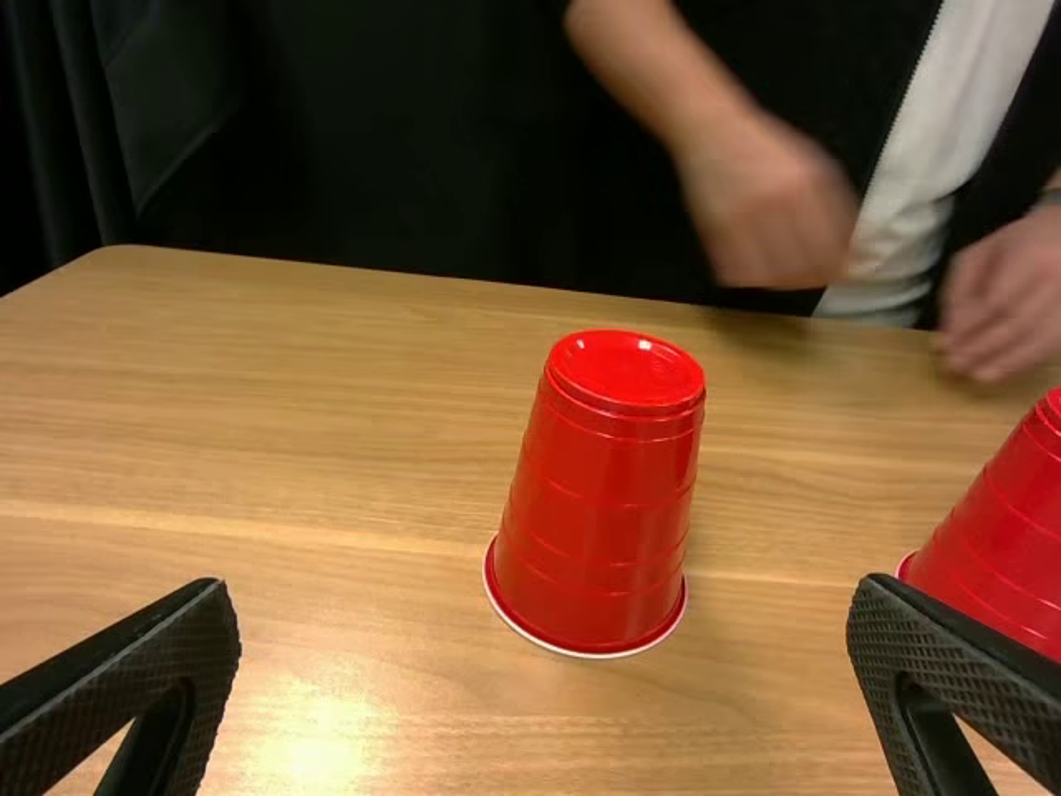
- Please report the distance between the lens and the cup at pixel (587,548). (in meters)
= 0.246
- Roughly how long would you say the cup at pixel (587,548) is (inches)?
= 5.3
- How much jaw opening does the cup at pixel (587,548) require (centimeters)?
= 7.0
